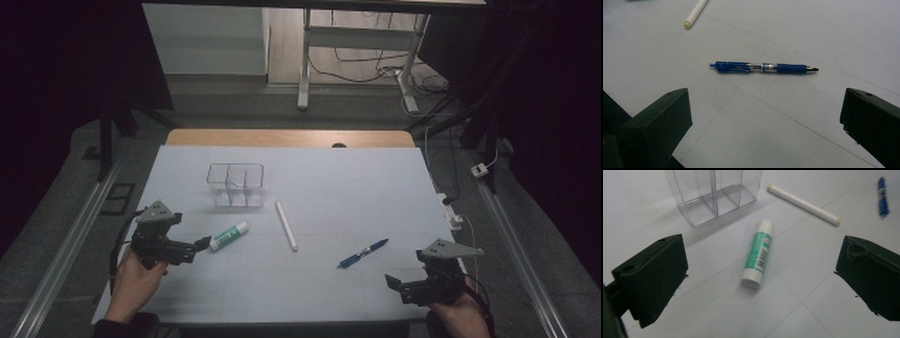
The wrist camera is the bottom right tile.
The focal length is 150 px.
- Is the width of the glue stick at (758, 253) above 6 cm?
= no
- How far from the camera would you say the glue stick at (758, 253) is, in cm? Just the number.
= 18.9
